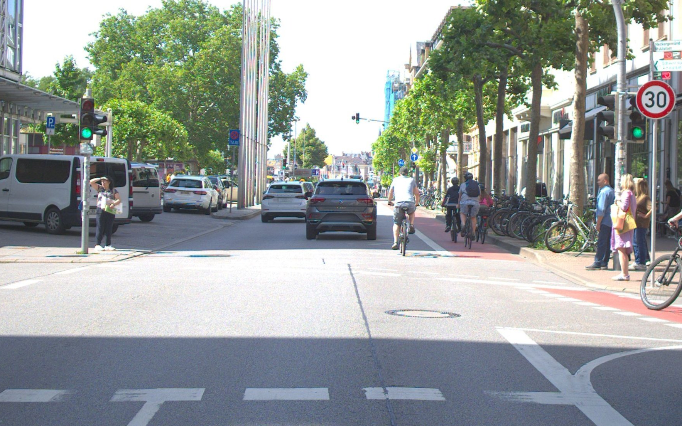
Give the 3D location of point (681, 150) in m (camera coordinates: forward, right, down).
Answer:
(39.92, 10.30, -1.88)

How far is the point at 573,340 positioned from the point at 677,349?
39.7 inches

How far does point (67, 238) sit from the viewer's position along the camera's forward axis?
30.0 m

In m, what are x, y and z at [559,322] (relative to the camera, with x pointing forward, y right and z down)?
(14.59, 2.41, 1.20)

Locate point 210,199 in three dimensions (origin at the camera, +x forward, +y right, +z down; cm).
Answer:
(5133, -505, -52)

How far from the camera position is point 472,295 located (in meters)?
17.5

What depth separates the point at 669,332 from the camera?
46.2 ft

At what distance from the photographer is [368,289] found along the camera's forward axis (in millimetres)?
17578

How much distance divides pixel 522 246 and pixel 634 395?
2125cm

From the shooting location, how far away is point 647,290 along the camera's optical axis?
65.4ft

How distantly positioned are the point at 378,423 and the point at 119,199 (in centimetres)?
1930

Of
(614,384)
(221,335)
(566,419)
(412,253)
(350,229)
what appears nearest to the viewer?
(566,419)

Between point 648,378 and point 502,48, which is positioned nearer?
point 648,378

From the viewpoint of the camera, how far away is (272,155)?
70731 millimetres

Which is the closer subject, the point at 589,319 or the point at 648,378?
the point at 648,378

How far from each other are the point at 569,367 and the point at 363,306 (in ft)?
15.3

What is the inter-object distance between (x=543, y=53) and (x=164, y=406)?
3411 cm

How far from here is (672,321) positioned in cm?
1524

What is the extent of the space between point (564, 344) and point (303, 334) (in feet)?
8.29

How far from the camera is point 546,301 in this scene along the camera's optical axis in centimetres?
1718

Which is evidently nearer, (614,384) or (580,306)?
(614,384)

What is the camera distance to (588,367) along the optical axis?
11254mm

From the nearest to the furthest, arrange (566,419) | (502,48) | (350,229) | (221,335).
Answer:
(566,419), (221,335), (350,229), (502,48)
